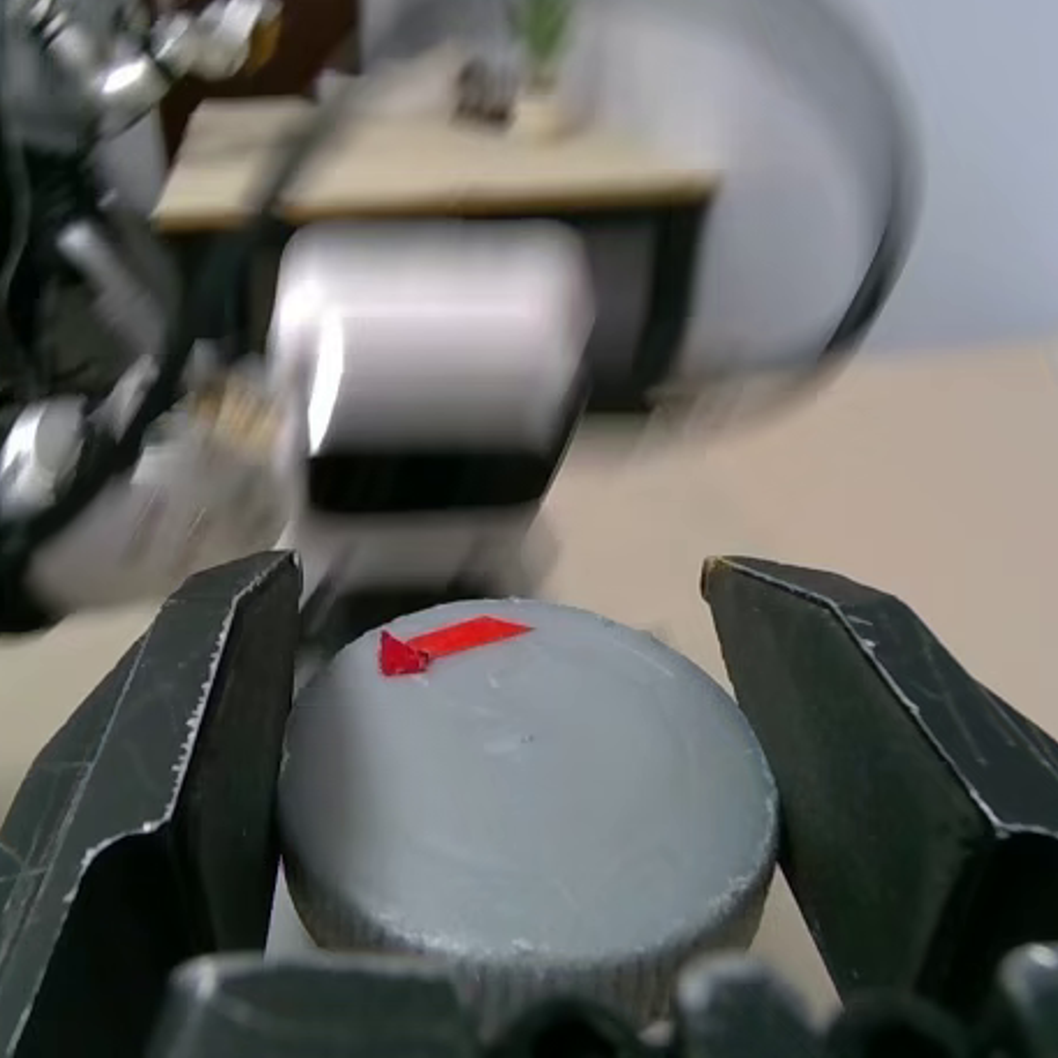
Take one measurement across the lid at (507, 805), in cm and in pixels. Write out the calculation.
Actual span ~ 4.3 cm
Opposite edges: (278, 782), (776, 832)
Span in the image = sqrt((776 - 278)**2 + (832 - 782)**2) = 501 px
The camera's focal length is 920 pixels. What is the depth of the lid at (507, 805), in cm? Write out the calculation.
Depth = focal length * actual span / span in the image = 920 * 4.3 / 501 = 7.9 cm
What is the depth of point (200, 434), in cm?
23.8
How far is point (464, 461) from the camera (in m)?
0.142
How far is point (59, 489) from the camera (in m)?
0.239
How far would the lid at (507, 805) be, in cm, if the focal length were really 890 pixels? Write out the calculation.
Depth = focal length * actual span / span in the image = 890 * 4.3 / 501 = 7.6 cm
